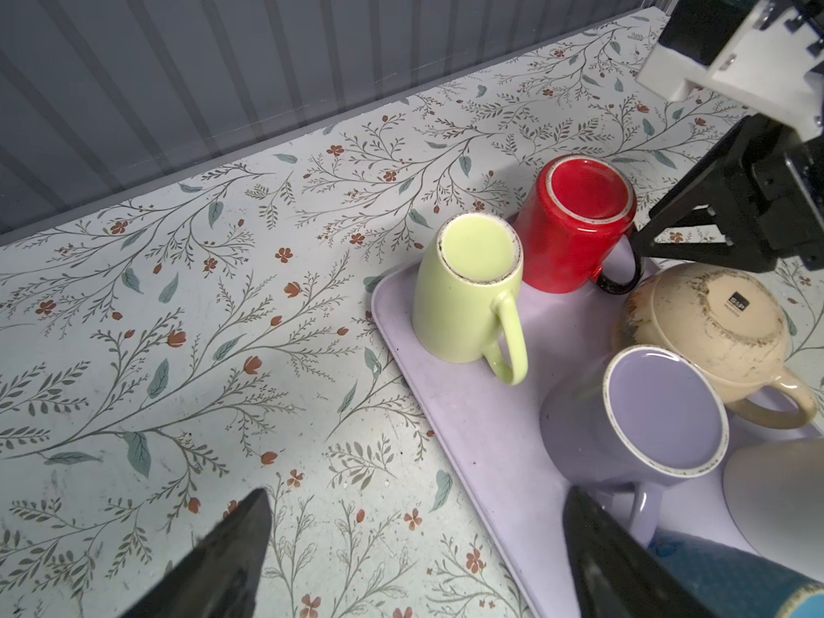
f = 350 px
(1) Which object is closer to the gripper's fingertips, the red mug or the handle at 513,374?
Solution: The handle
(2) So in this frame, is the gripper off to the right or the left of the lilac tray at 482,413?
Solution: Left
(3) When the red mug is moved to the lilac tray at 482,413, is the motion up or down in the image?
Solution: Down
